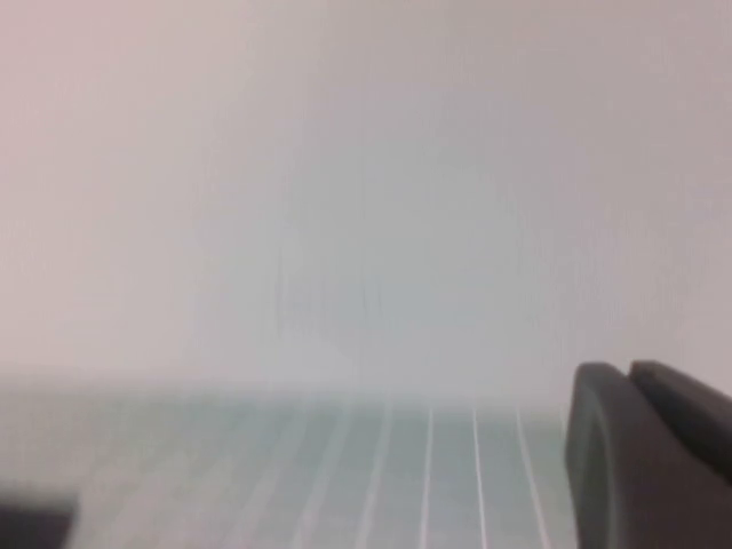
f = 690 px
(1) Work out how far point column 64, row 528 is from point column 25, row 78. Answer in inches. No need to be exact. Just the number.
Solution: 17
(2) What's the depth of point column 384, row 390 in this frame? Answer in inches. No need to be exact. Just the number.
Solution: 27
(3) What depth does the camera see point column 172, row 458 at? Answer in inches. No need to be exact. Just the number.
Solution: 24
(4) Quick one: depth of point column 64, row 528? Answer in inches. No need to be exact. Just the number.
Solution: 20
(5) I need to know: is point column 304, row 462 over 20 in from the camera? Reply YES or NO.
Solution: YES.
